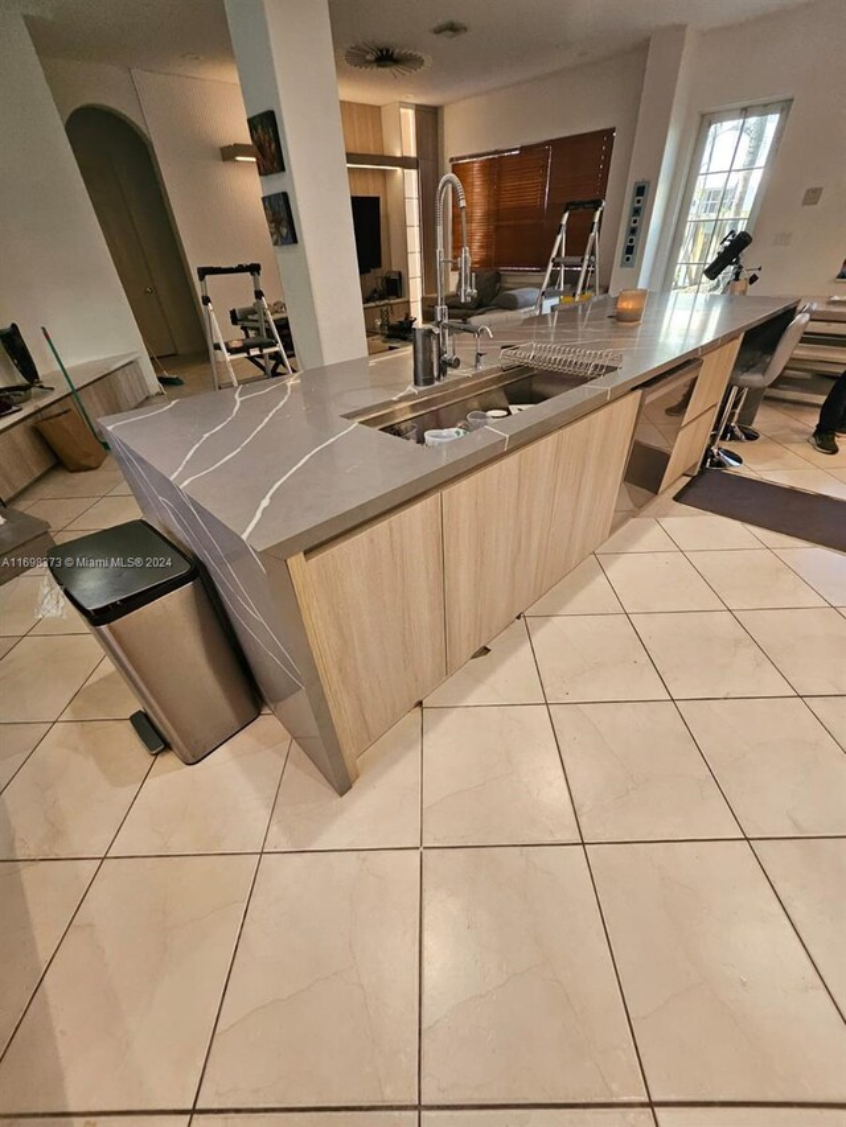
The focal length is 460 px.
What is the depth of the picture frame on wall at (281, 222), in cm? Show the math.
Edges: (273, 192), (286, 246)
True size: about 34.3 cm
Apparent size = sqrt((286 - 273)^2 + (246 - 192)^2) = 56 px
Depth = focal length * true size / apparent size = 460 * 34.3 / 56 = 281.7 cm
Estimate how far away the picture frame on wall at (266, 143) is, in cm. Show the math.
Edges: (260, 112), (273, 175)
True size: about 37.2 cm
Apparent size = sqrt((273 - 260)^2 + (175 - 112)^2) = 64 px
Depth = focal length * true size / apparent size = 460 * 37.2 / 64 = 267.4 cm
